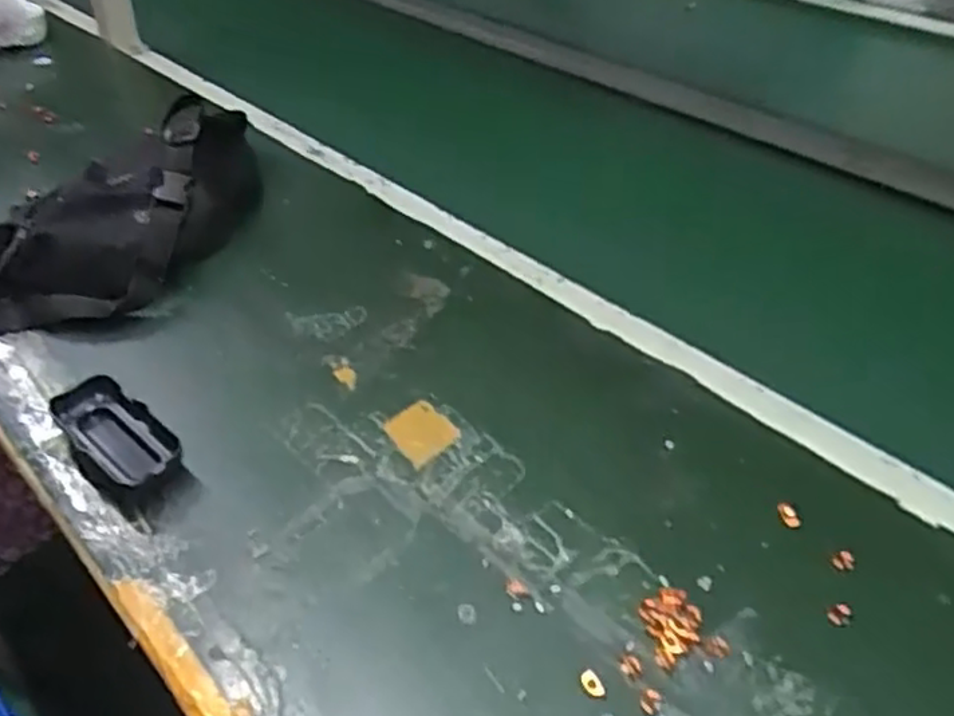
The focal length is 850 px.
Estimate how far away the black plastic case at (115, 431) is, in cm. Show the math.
Endpoints: (72, 387), (161, 476)
Physical size ≈ 9.0 cm
Apparent size = √((161 - 72)² + (476 - 387)²) = 126 px
Depth = focal length · physical size / apparent size = 850 · 9.0 / 126 = 60.7 cm
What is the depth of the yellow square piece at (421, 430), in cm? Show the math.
Endpoints: (398, 450), (445, 415)
Physical size ≈ 4.3 cm
Apparent size = √((445 - 398)² + (450 - 415)²) = 59 px
Depth = focal length · physical size / apparent size = 850 · 4.3 / 59 = 61.9 cm
